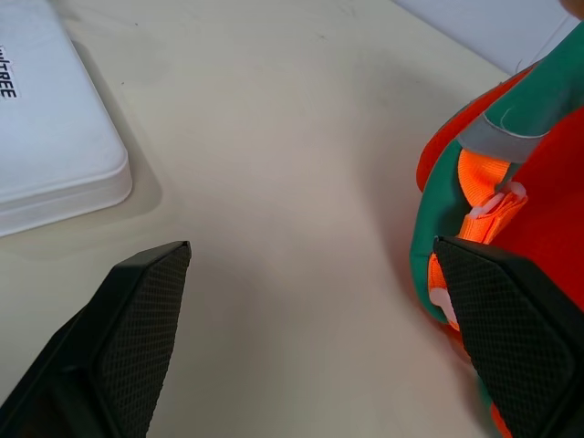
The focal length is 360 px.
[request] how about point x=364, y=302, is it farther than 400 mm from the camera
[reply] no
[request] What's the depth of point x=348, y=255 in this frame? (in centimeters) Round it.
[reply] I'd estimate 21 cm.
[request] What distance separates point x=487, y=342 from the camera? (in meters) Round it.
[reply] It's roughly 0.08 m from the lens.
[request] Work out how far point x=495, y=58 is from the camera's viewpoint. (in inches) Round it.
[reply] I'd estimate 19 in.
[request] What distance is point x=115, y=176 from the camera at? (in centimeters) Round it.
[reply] Around 18 cm.
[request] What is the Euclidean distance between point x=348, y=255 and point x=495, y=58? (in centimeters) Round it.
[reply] Estimated: 44 cm.
